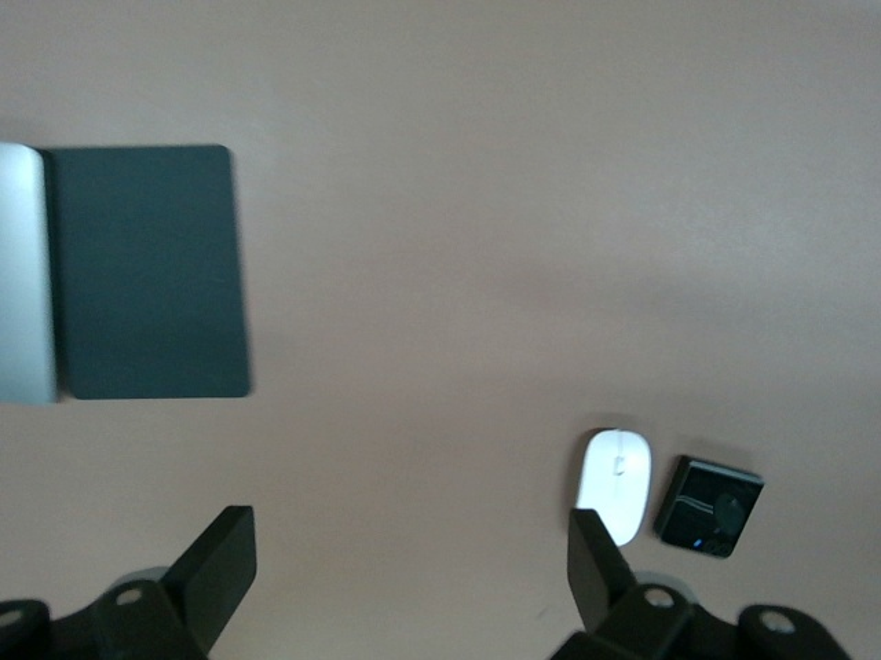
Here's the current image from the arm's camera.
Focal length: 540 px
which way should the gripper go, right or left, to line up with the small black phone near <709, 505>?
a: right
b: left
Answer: a
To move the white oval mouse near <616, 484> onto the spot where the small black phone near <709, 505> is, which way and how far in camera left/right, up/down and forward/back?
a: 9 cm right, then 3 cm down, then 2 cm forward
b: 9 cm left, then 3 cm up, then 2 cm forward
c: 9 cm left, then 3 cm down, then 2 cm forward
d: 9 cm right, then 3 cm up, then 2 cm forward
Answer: a
